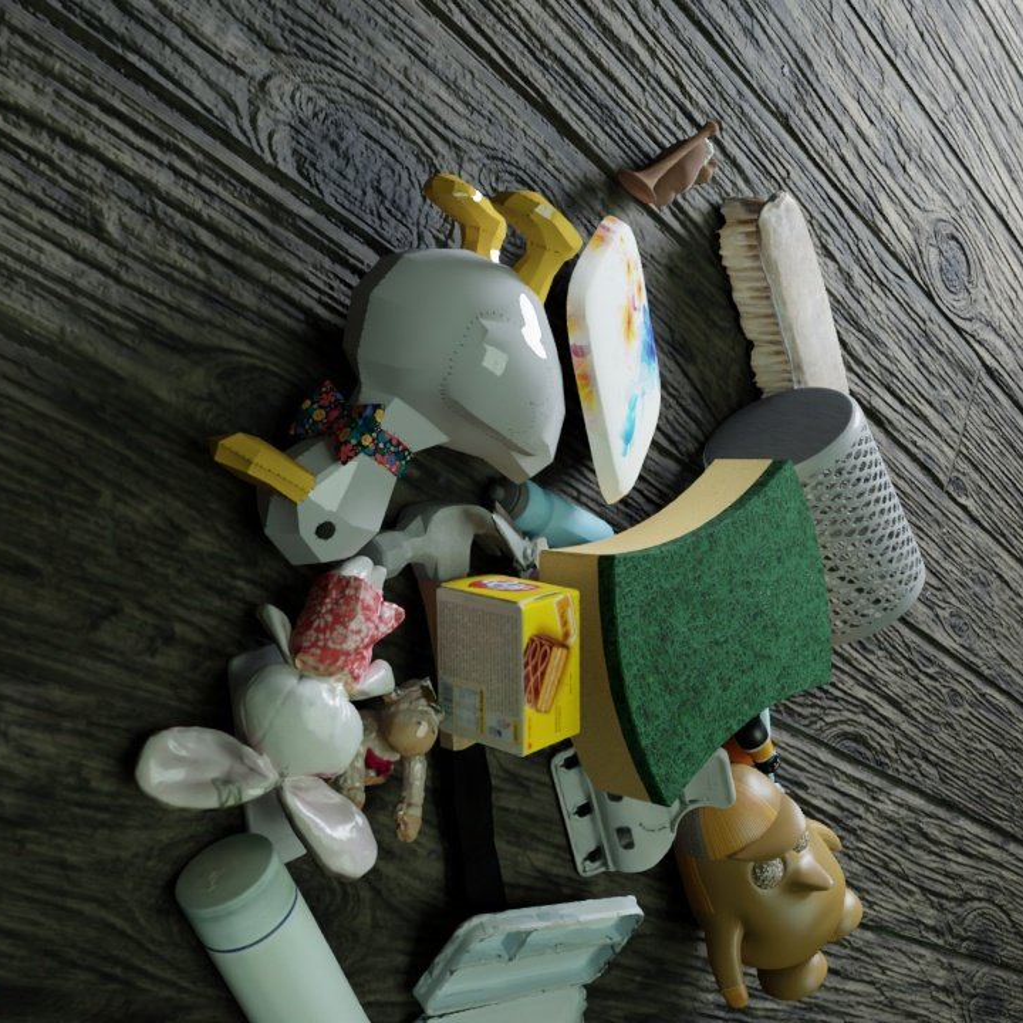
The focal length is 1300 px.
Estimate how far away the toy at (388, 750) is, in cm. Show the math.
Opposite edges: (428, 681), (398, 837)
Physical size across the view ≈ 10.7 cm
Size in pixels = √((428 - 398)² + (837 - 681)²) = 159 px
Depth = focal length · physical size / size in pixels = 1300 · 10.7 / 159 = 87.5 cm
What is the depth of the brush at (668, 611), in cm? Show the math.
Opposite edges: (679, 495), (677, 797)
Physical size across the view ≈ 23.4 cm
Size in pixels = √((679 - 677)² + (797 - 495)²) = 302 px
Depth = focal length · physical size / size in pixels = 1300 · 23.4 / 302 = 100.7 cm
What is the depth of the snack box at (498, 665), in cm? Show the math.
Opposite edges: (506, 576), (508, 753)
Physical size across the view ≈ 12.1 cm
Size in pixels = √((508 - 506)² + (753 - 576)²) = 177 px
Depth = focal length · physical size / size in pixels = 1300 · 12.1 / 177 = 88.9 cm
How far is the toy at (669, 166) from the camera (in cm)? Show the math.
Opposite edges: (618, 181), (719, 125)
Physical size across the view ≈ 9.3 cm
Size in pixels = √((719 - 618)² + (181 - 125)²) = 115 px
Depth = focal length · physical size / size in pixels = 1300 · 9.3 / 115 = 105.1 cm
